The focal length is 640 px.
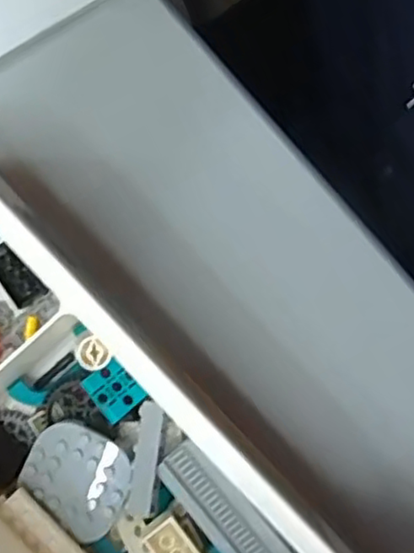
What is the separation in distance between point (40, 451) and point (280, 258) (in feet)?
0.54

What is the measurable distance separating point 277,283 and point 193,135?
0.320ft

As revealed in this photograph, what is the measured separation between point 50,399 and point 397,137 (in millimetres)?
207

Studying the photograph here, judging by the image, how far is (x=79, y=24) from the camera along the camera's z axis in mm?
340

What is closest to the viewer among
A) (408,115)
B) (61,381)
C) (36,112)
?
(408,115)

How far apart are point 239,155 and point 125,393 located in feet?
0.48

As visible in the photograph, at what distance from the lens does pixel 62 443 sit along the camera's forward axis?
0.965ft

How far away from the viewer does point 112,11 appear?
341mm

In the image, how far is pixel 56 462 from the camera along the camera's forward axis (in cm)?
29.5

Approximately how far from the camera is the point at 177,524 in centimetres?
29.5

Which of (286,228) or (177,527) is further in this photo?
(286,228)

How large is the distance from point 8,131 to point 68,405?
14.9cm

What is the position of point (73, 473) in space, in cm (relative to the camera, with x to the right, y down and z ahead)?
(-5.9, 8.7, 29.4)

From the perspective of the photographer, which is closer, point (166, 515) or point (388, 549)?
point (166, 515)

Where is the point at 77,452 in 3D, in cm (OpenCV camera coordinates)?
(-5.7, 7.8, 29.3)

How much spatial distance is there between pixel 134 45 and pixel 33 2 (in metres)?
0.06

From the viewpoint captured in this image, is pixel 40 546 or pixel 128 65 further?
pixel 128 65

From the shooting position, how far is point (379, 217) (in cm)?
40.8

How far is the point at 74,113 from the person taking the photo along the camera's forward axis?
0.35 m

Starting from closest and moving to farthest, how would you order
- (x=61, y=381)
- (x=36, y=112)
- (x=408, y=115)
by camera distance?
(x=408, y=115) < (x=61, y=381) < (x=36, y=112)

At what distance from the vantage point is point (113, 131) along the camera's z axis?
34.9 cm

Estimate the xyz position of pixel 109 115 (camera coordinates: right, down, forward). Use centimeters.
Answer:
(-5.4, -8.9, 34.8)

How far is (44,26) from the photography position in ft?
1.09
